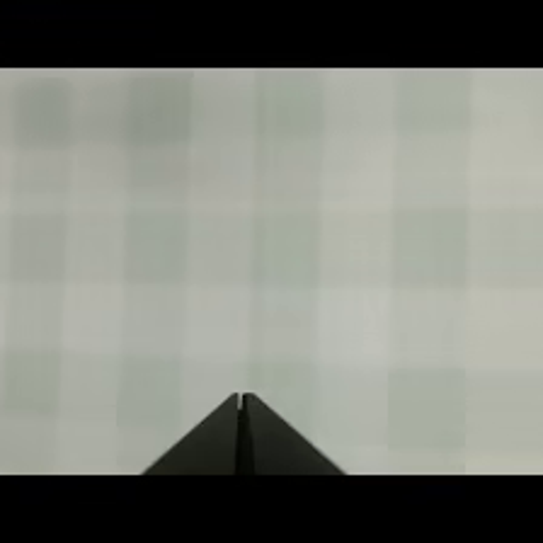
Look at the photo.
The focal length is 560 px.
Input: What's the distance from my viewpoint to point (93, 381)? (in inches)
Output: 13.5 inches.
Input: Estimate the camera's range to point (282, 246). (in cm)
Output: 32.1 centimeters.
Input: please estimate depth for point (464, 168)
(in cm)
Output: 30.1 centimeters.
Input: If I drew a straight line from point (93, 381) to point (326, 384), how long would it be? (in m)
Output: 0.143 meters.
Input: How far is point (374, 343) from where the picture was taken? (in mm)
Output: 306 millimeters.
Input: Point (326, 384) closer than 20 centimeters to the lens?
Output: No.
